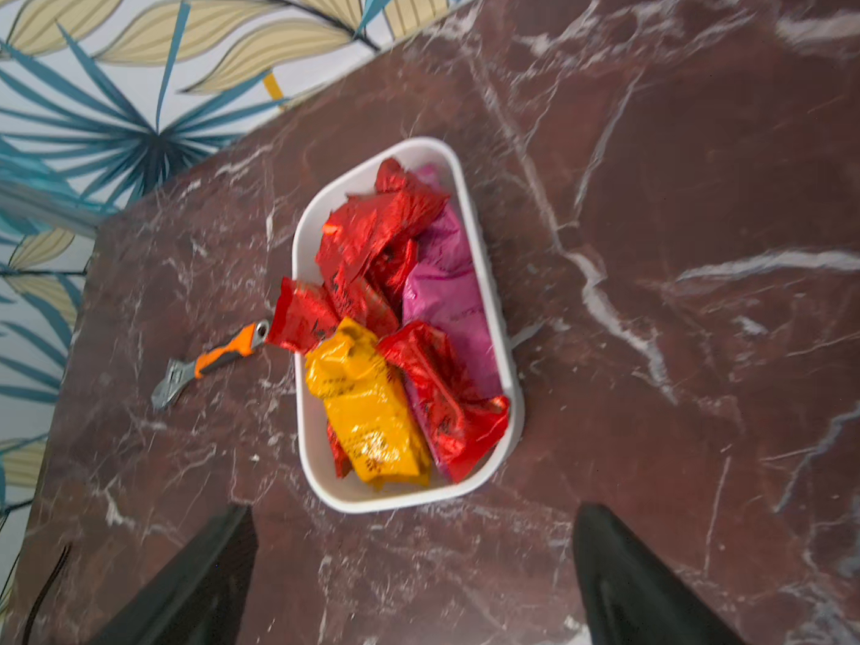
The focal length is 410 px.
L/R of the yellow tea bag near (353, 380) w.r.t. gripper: left
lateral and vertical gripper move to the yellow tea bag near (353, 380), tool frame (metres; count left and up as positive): (0.04, -0.08)
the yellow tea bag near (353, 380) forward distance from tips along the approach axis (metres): 0.15
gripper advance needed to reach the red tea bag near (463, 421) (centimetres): 11
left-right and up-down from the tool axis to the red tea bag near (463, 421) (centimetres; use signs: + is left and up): (-3, -7)
